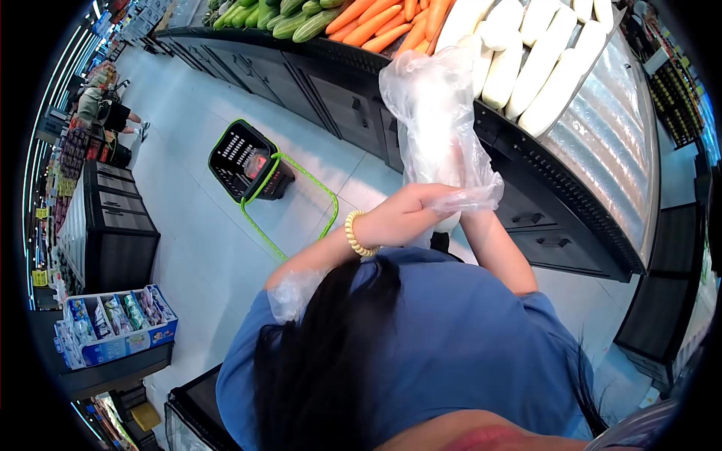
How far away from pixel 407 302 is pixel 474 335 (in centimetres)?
7.4

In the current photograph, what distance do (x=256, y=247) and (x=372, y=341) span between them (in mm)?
1602

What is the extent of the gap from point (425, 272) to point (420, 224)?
71 millimetres

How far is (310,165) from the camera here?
1507 mm

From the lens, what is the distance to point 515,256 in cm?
31.9

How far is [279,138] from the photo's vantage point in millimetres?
1548

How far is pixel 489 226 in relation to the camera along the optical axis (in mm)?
329

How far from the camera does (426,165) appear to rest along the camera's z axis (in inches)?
10.66

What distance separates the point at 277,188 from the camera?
1344 millimetres

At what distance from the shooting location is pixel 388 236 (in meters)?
0.237

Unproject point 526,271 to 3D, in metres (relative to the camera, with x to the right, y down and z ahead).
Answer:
(0.258, 0.088, 0.317)

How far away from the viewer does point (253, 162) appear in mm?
1395

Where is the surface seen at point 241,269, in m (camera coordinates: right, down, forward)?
(-1.033, 0.402, 1.593)

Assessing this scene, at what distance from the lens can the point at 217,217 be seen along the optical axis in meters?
1.558

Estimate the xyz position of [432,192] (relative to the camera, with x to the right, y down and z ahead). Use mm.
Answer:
(64, -27, 239)
